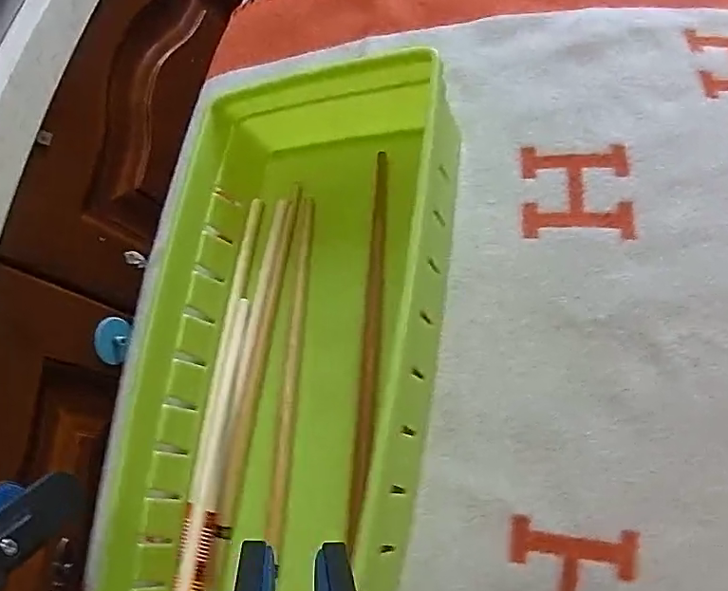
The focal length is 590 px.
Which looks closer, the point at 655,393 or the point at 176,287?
the point at 655,393

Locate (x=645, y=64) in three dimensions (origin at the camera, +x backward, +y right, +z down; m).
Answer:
(-0.227, 0.127, -0.110)

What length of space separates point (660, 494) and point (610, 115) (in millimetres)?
153

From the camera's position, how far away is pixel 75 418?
38.3cm

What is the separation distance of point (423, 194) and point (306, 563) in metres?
0.146

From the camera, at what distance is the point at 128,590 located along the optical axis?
0.678ft

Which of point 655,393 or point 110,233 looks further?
point 110,233

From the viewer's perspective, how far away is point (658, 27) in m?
0.231

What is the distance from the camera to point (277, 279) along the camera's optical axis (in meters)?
0.264

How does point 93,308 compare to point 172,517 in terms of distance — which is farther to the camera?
point 93,308

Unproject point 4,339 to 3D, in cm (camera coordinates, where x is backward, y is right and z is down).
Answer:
(-32.7, -23.2, 1.9)

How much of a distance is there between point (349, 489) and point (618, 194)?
0.158 m

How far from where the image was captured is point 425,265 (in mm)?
202

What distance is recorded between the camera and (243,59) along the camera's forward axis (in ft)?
1.132

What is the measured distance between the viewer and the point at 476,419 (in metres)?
0.207

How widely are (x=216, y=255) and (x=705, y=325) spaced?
208 mm

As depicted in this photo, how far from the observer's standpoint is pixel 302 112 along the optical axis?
0.883ft

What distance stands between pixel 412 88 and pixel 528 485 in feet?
0.543

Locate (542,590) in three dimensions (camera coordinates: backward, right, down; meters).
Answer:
(-0.173, 0.064, 0.096)

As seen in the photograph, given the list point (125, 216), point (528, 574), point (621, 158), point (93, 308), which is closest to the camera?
point (528, 574)

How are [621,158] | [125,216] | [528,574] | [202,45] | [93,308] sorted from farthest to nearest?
[202,45] → [125,216] → [93,308] → [621,158] → [528,574]

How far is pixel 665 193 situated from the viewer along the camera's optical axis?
0.205 m

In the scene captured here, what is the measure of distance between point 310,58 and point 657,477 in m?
0.274
